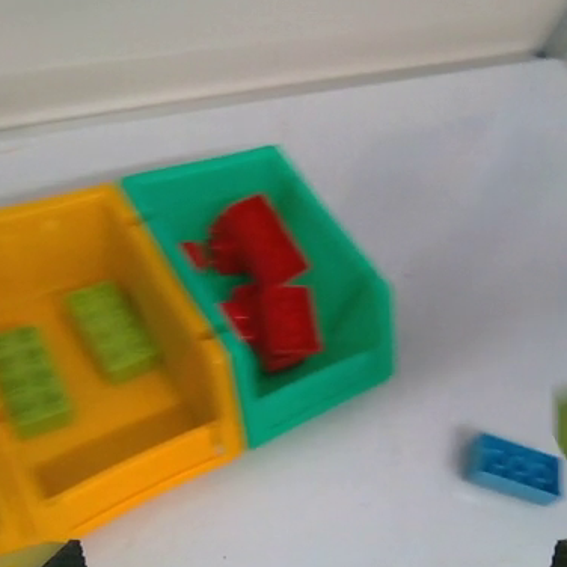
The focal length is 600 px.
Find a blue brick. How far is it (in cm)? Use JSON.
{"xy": [501, 465], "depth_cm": 40.8}
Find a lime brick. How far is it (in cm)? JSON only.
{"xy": [21, 365], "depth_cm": 34.6}
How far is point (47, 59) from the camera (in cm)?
45.6
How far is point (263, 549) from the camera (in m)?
0.352
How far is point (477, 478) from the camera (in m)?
0.404
